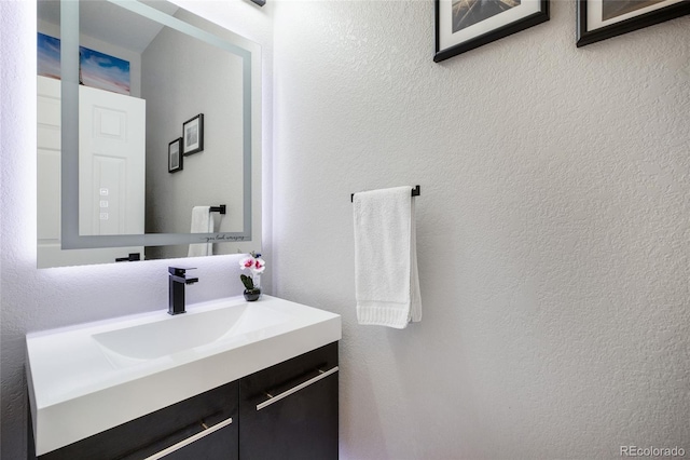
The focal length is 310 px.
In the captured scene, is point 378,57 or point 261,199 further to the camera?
point 261,199

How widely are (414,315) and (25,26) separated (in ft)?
5.00

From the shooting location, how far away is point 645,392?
2.33ft

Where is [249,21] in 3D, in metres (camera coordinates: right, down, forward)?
(-0.47, -1.02, 1.53)

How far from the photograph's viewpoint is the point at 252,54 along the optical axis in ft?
4.99

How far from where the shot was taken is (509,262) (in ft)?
2.91

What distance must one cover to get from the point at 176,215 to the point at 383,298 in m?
0.91

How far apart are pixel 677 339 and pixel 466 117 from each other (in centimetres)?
74

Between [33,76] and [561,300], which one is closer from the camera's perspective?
[561,300]

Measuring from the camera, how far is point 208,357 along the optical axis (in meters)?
0.81

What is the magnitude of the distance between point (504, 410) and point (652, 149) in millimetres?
766

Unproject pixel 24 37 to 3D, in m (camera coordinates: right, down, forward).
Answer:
(-1.00, -0.60, 0.97)

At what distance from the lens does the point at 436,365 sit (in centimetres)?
104

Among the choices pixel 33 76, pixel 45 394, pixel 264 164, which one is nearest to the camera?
pixel 45 394

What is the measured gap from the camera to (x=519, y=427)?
87 cm

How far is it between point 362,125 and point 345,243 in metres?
0.47

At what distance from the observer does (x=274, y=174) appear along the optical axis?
1.62 meters

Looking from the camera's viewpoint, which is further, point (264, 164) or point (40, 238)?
point (264, 164)

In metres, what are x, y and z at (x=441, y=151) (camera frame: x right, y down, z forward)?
(0.31, -0.25, 1.01)

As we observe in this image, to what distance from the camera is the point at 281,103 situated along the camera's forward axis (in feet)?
5.14

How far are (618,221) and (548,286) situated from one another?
220mm

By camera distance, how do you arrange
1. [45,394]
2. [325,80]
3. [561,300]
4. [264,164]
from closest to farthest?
[45,394], [561,300], [325,80], [264,164]

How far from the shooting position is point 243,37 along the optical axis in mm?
1479
